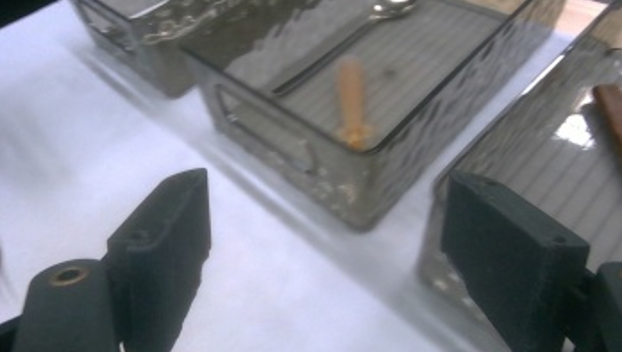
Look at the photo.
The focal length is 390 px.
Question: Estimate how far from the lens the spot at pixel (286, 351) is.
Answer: approx. 198 mm

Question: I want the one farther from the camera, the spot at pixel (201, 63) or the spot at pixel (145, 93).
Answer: the spot at pixel (145, 93)

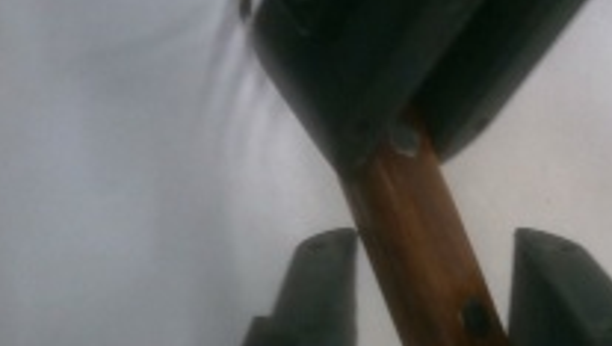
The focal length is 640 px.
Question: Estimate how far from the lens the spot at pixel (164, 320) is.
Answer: approx. 125 mm

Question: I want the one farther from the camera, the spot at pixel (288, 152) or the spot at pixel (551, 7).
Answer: the spot at pixel (288, 152)

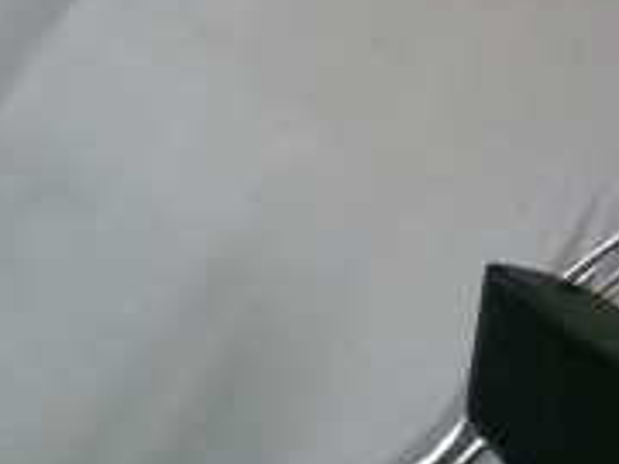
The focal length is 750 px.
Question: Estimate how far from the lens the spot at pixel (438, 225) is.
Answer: approx. 192 mm

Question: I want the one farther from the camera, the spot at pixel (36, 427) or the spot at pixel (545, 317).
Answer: the spot at pixel (36, 427)

